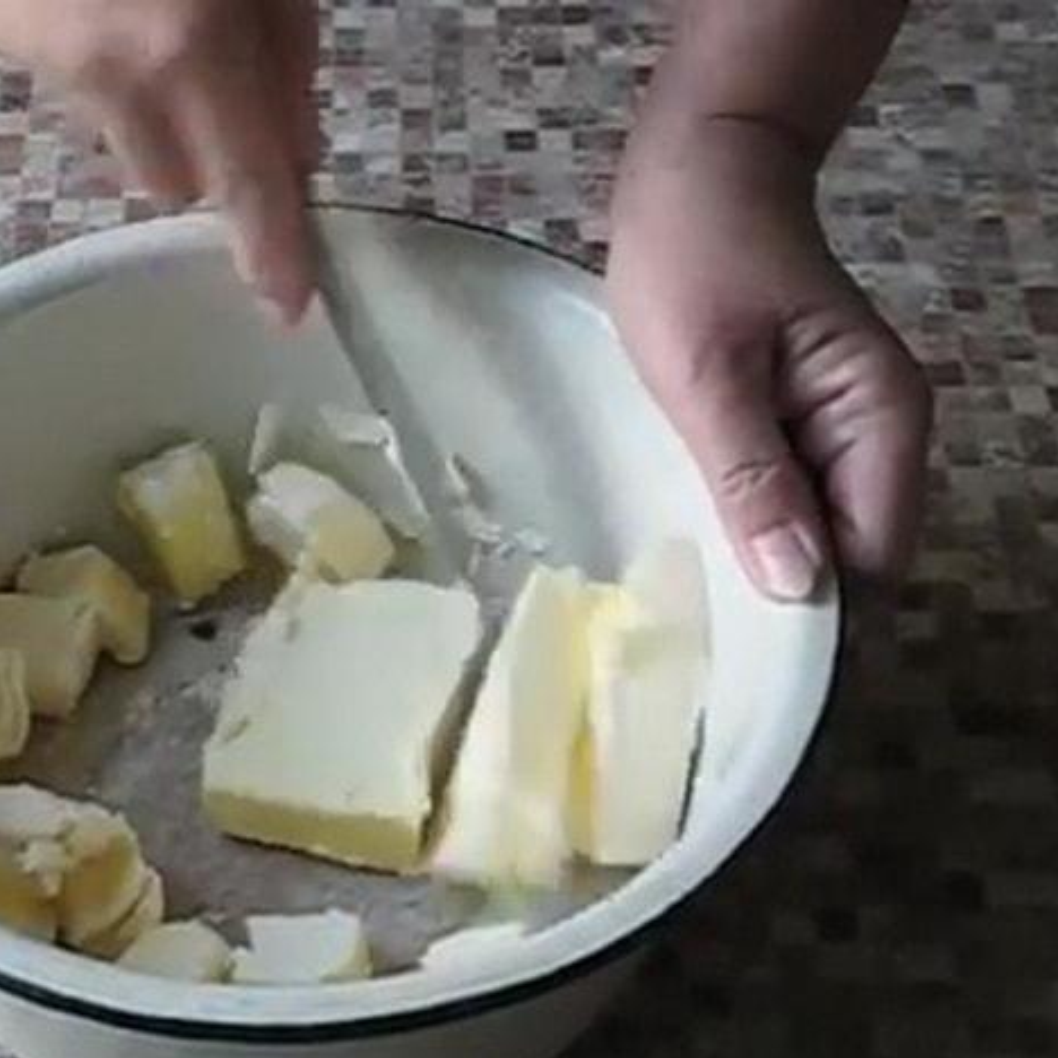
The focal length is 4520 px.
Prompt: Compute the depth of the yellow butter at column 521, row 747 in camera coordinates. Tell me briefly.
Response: 1.16 meters or so.

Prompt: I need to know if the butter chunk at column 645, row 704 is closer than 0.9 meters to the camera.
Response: no

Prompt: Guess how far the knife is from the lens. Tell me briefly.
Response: That's 1.24 meters.

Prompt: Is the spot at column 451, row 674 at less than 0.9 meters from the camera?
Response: no

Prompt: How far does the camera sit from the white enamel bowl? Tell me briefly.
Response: I'd estimate 1.24 meters.

